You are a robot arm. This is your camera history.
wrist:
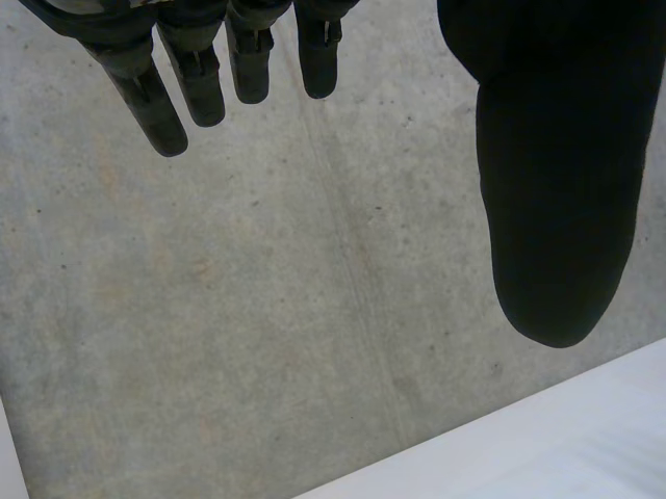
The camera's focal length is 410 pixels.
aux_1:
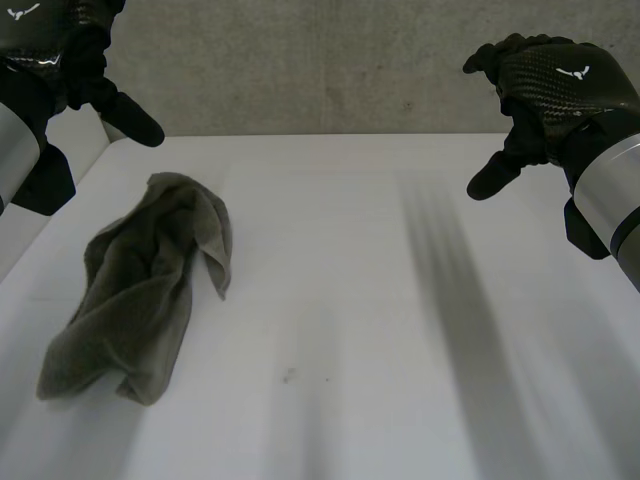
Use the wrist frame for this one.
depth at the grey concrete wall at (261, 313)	0.685 meters.
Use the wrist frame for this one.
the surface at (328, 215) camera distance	0.722 meters.
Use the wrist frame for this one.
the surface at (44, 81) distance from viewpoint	0.642 meters.
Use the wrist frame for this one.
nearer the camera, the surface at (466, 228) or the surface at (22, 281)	The surface at (22, 281).
